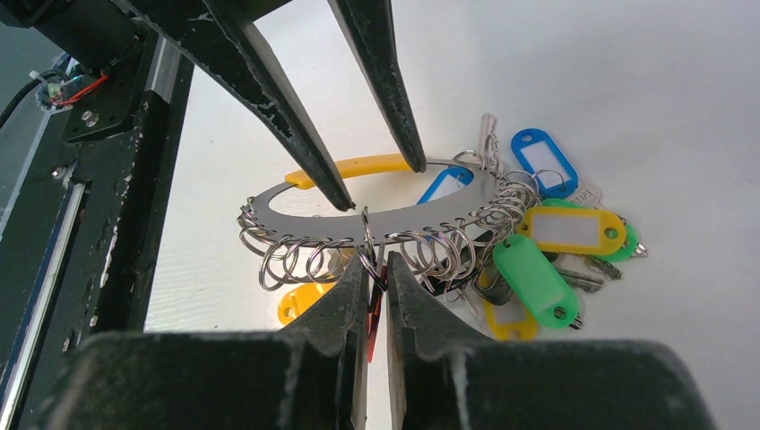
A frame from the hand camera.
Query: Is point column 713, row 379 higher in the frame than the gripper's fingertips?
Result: no
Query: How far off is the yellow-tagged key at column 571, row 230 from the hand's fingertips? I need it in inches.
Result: approximately 3.9 in
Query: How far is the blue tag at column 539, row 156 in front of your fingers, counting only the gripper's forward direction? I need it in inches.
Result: approximately 3.2 in
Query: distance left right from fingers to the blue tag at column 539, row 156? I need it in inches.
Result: right by 3.5 in
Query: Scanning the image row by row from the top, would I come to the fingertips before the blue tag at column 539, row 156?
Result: no
